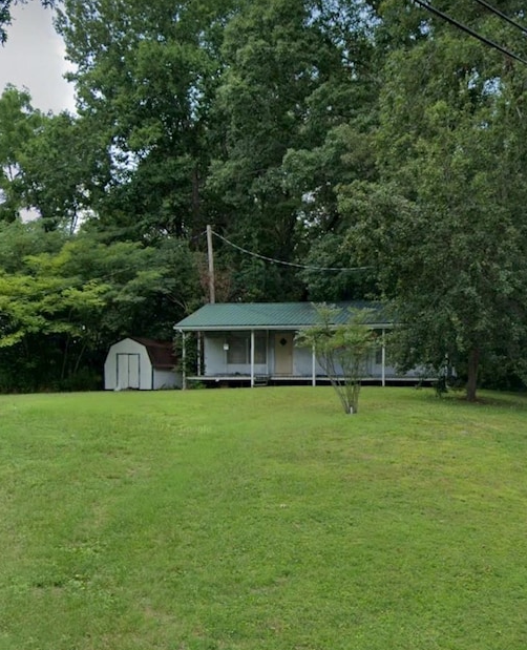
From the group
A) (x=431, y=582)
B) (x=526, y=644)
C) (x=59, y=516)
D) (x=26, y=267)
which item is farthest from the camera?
(x=26, y=267)

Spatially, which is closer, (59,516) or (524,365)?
(59,516)

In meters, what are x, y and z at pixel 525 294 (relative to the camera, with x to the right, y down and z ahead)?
(5.84, -0.67, 12.93)

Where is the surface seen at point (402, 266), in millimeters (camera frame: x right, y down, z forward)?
(3135, -1313, 13126)

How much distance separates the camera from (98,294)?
75.1 ft

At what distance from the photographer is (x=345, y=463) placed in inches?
295

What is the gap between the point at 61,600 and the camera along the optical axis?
383 centimetres

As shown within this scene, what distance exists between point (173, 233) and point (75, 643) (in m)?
29.7

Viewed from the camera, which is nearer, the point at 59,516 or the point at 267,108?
the point at 59,516

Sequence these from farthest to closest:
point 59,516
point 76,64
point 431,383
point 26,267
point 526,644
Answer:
point 76,64
point 26,267
point 431,383
point 59,516
point 526,644

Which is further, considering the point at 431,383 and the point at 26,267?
the point at 26,267

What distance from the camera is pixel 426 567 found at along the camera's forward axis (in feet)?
14.8

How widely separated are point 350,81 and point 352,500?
73.7 feet

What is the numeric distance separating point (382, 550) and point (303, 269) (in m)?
22.0

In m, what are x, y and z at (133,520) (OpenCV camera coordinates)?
(-1.21, 1.82, 5.30)

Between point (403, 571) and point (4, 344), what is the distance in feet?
62.6

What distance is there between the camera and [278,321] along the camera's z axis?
70.1 ft

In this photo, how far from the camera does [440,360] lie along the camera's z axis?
13444 millimetres

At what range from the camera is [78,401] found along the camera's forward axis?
513 inches

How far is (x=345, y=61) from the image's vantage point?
2584 centimetres

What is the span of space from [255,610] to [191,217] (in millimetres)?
28613

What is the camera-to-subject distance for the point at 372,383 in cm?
2106

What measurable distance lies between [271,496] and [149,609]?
97.4 inches
